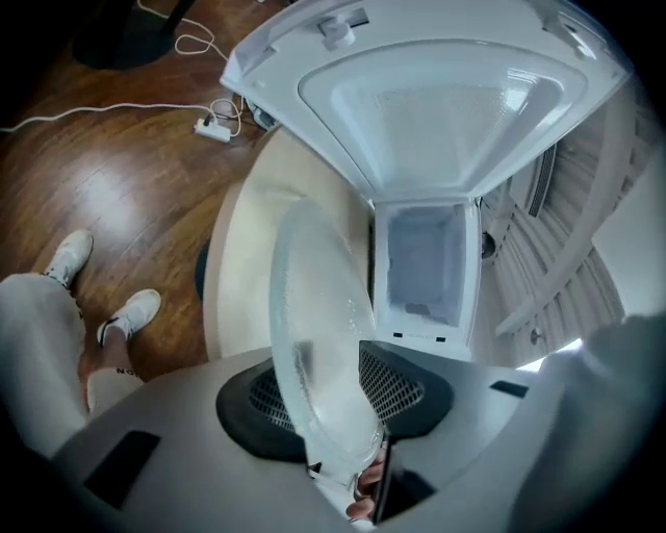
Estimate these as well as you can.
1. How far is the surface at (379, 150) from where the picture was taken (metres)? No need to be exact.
~0.15 m
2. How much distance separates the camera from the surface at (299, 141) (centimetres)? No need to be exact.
~12 cm
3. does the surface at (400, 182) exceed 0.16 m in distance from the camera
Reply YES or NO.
YES
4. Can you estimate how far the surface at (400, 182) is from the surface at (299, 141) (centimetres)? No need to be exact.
~19 cm
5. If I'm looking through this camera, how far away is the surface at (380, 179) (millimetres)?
~231 mm
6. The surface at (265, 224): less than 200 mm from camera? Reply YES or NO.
YES
